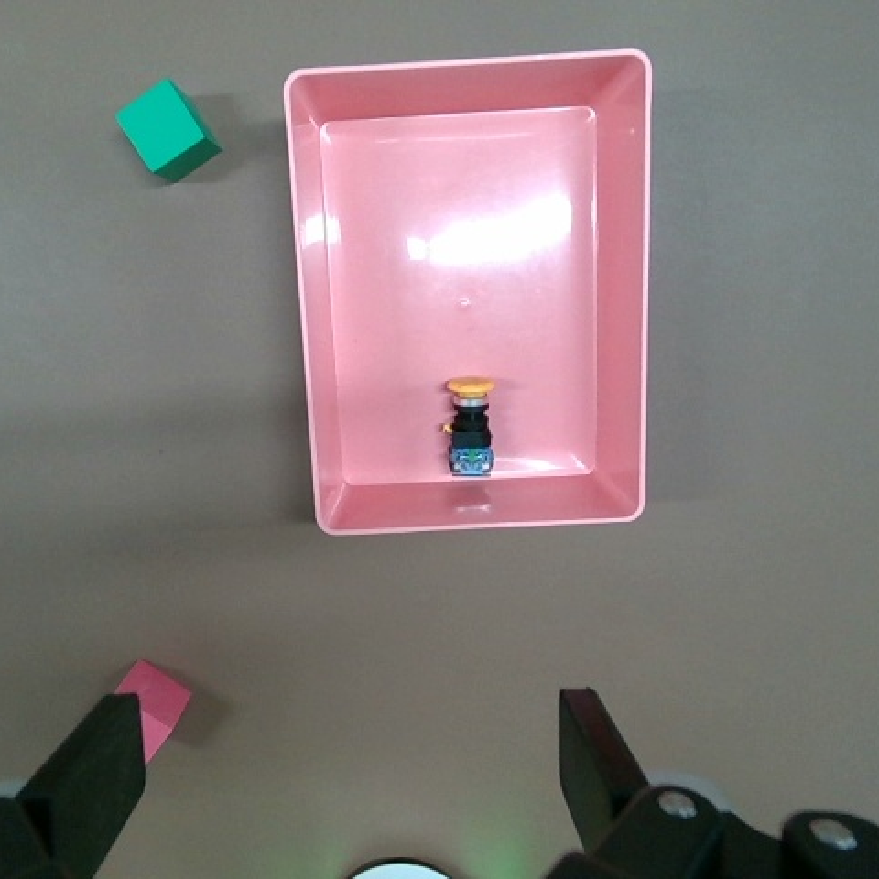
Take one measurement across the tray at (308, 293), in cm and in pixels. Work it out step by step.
True size ~ 32.6 cm
Opposite edges: (466, 61), (488, 527)
Size in pixels = sqrt((488 - 466)**2 + (527 - 61)**2) = 467 px
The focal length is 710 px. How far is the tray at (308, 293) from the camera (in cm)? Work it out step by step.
Depth = focal length * true size / size in pixels = 710 * 32.6 / 467 = 49.6 cm
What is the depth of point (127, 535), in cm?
63.5
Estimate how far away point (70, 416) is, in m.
0.61
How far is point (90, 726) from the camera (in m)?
0.13
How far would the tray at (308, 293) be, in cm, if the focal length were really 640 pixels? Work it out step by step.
Depth = focal length * true size / size in pixels = 640 * 32.6 / 467 = 44.7 cm
